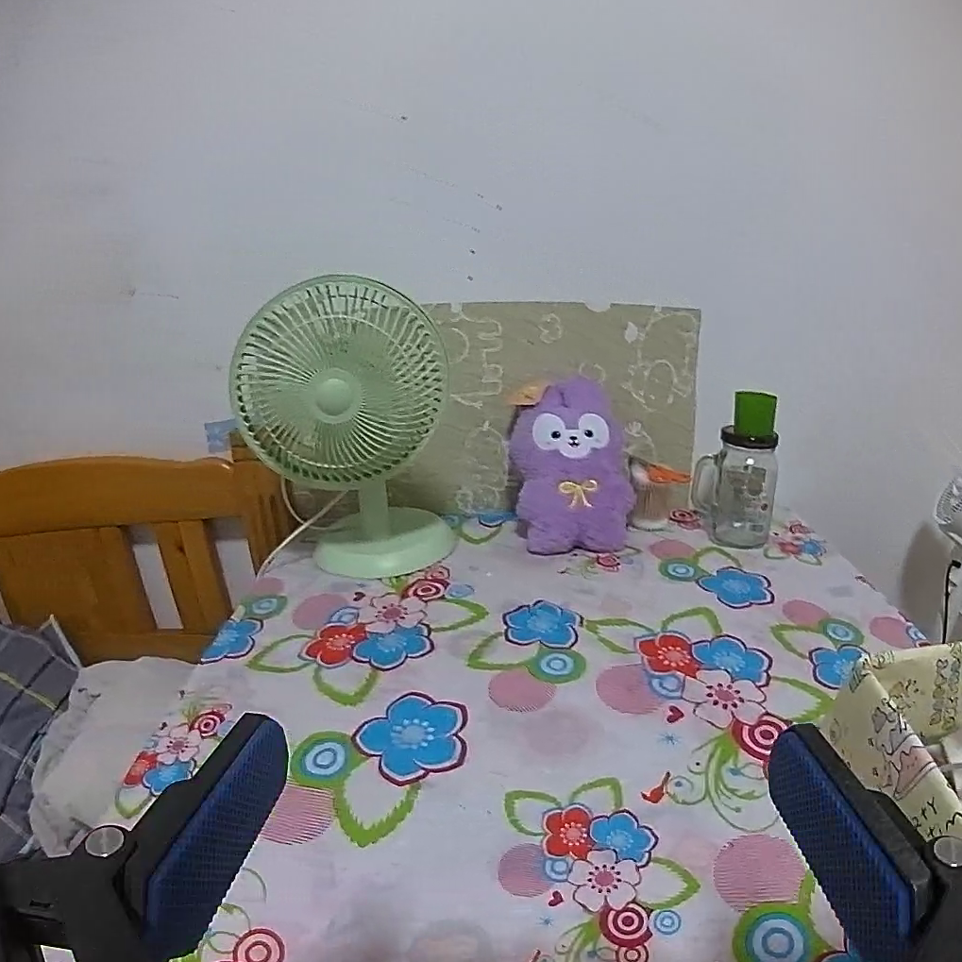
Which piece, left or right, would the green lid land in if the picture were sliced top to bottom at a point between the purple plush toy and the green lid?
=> Right
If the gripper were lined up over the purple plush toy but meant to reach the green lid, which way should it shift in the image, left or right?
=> Right
